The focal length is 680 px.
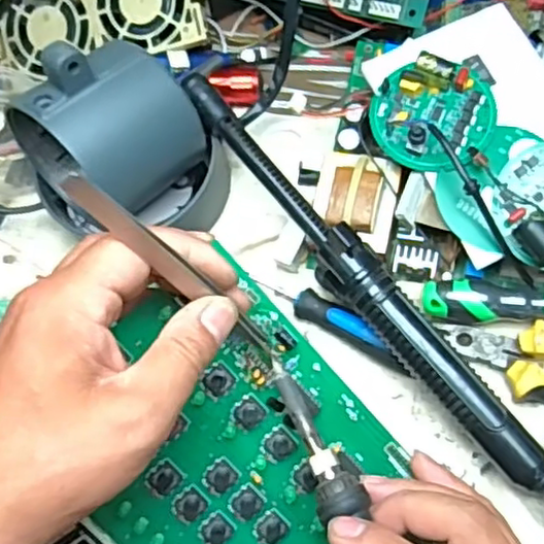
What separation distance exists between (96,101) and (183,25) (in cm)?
9.4

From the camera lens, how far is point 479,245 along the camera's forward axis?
366 millimetres

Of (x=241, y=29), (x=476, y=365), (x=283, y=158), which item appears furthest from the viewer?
(x=241, y=29)

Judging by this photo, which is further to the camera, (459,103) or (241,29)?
(241,29)

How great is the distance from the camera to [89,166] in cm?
37.3

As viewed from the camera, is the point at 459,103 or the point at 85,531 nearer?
the point at 85,531

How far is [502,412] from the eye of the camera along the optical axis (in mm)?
338

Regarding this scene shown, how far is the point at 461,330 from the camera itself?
379 millimetres

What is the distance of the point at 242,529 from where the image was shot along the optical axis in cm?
33.3

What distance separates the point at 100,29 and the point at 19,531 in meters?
0.314

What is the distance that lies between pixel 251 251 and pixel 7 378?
20.2cm

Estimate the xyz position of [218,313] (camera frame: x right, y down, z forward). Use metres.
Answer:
(-0.021, 0.018, 0.288)

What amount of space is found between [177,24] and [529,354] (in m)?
0.286

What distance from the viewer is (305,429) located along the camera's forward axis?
1.016ft

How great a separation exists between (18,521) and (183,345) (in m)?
0.082

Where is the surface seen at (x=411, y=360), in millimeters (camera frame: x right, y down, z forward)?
(74, 47, 354)

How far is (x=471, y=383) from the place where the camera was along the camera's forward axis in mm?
345

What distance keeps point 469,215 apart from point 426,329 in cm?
6.9

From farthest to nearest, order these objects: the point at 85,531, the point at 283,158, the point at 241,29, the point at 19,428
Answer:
1. the point at 241,29
2. the point at 283,158
3. the point at 85,531
4. the point at 19,428

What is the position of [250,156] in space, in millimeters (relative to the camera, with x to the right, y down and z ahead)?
(-10, -66, 400)

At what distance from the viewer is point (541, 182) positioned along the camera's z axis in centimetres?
36.2

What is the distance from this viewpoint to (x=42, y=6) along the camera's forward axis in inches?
18.09
